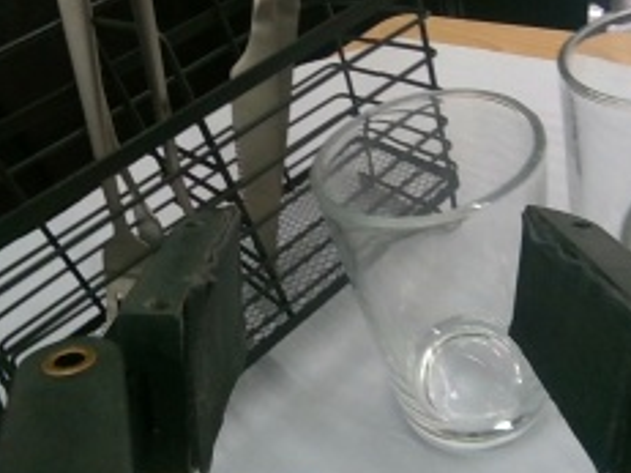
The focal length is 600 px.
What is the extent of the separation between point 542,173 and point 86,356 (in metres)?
0.114

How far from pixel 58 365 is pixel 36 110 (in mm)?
189

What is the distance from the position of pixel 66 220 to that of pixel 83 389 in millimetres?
393

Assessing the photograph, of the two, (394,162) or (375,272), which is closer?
(375,272)

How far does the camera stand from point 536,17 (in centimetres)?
135.1

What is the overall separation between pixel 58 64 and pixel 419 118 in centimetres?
102.8

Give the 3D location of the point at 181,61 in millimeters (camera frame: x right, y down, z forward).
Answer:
(-264, -347, 1170)

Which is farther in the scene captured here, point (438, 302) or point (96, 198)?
point (96, 198)

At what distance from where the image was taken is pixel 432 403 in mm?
193

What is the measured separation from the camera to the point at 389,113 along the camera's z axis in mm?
180

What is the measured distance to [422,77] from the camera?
0.419m

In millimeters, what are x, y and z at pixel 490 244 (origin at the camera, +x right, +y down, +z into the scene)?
(42, 2, 142)

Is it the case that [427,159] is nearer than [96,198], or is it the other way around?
[427,159]

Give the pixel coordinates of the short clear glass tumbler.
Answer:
(443,261)

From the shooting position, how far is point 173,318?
0.071m

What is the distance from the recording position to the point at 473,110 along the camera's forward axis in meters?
0.172

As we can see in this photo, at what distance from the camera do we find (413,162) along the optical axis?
0.184 metres

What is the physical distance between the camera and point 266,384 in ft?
0.842
